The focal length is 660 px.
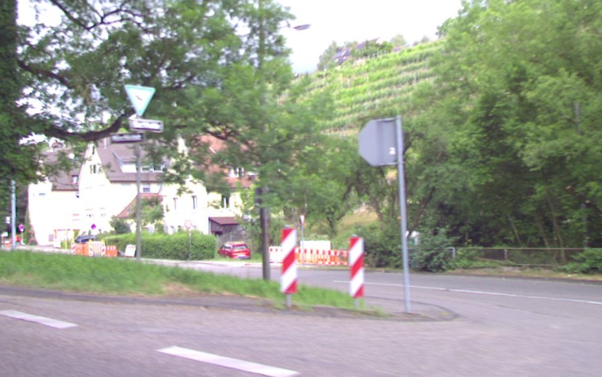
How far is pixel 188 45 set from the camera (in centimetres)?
1442

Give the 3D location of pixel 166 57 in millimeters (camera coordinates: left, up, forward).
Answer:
(3216, 3036, 15432)

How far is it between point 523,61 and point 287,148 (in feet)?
52.7

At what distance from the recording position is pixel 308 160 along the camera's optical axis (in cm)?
1563

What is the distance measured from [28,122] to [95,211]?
6604 cm

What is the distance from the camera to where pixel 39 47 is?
1457 cm

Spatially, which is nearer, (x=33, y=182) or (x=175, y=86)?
(x=175, y=86)

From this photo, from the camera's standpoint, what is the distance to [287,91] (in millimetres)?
14560

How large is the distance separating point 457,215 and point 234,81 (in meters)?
24.3

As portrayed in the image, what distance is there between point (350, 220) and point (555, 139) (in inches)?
1352

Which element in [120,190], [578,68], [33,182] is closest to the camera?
[33,182]

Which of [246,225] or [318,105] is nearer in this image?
[318,105]

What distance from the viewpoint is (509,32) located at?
2810 cm

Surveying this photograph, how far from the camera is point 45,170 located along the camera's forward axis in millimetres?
19267

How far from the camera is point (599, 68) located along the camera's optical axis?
23.3m

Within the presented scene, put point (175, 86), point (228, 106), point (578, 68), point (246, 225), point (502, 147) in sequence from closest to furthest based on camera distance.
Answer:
point (228, 106), point (175, 86), point (578, 68), point (502, 147), point (246, 225)

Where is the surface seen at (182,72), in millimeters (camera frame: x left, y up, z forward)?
(2699, 2549, 14640)

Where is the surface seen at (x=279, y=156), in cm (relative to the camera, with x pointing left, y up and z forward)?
(52, 73, 1520)

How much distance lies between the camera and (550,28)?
26.9m

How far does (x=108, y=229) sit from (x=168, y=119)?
2529 inches

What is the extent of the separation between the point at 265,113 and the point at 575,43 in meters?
15.1

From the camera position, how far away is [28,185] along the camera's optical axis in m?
21.0

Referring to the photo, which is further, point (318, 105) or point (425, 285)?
point (425, 285)
